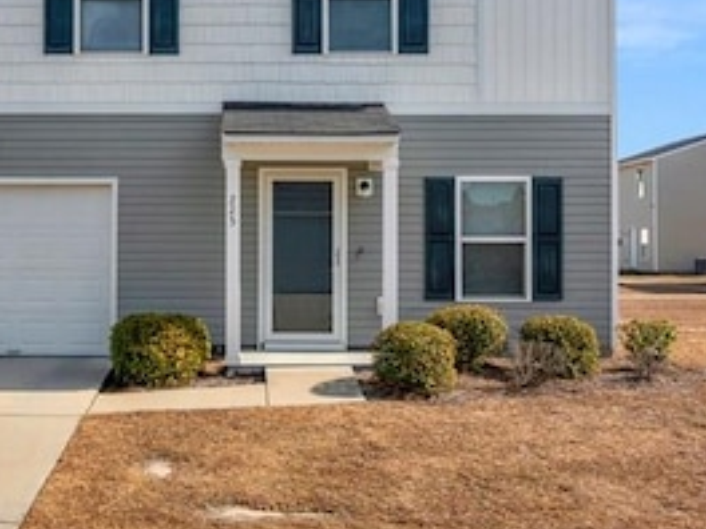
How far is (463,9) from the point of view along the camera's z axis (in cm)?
1279

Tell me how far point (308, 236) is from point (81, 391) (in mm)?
3671

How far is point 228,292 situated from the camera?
11.7 meters

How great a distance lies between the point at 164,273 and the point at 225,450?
15.7 feet

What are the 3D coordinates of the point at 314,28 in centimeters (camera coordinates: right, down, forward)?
(-50, -295, 1262)

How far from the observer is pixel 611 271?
1303 cm

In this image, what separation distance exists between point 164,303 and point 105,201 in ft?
4.82

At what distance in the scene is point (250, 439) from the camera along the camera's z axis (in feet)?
27.6

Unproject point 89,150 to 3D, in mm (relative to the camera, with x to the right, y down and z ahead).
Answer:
(-3273, -1412, 12308)

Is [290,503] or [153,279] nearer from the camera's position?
[290,503]

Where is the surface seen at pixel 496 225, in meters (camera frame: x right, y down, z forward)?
(1.74, -0.49, 12.96)

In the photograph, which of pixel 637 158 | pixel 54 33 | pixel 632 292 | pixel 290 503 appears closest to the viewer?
pixel 290 503

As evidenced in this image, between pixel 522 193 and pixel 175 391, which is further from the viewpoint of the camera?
pixel 522 193

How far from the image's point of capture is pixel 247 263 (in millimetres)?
12496

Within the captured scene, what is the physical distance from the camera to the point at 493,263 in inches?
510

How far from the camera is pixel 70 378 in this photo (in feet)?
36.1

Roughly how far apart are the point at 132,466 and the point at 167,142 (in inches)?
226

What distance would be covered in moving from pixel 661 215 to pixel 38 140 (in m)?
33.9

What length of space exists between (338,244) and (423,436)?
4461 millimetres

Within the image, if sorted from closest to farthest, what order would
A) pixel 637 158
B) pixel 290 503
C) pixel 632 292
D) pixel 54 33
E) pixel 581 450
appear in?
pixel 290 503 → pixel 581 450 → pixel 54 33 → pixel 632 292 → pixel 637 158

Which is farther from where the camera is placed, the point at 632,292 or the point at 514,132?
the point at 632,292

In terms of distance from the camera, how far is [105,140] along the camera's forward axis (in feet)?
40.4

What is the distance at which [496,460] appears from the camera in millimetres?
7922
